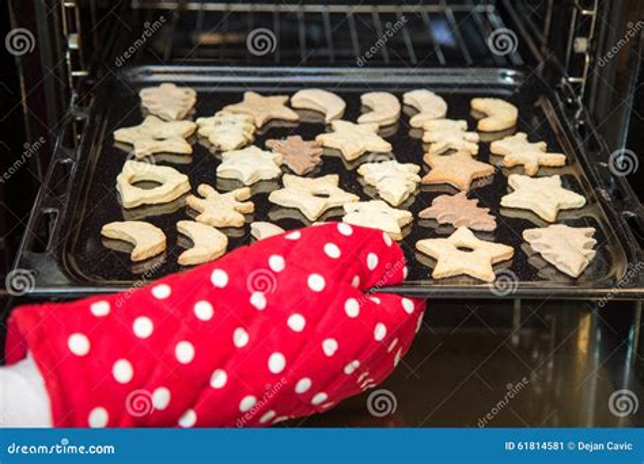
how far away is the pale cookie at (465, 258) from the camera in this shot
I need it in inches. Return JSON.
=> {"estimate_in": 51.1}
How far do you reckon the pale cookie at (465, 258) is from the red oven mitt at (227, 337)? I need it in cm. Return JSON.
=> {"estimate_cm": 24.7}
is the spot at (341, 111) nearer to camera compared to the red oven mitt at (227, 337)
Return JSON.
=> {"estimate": false}
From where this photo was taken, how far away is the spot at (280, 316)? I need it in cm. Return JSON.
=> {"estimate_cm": 113.9}
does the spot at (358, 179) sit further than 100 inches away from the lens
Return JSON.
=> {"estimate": false}
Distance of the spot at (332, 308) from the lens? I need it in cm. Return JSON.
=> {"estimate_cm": 115.6}
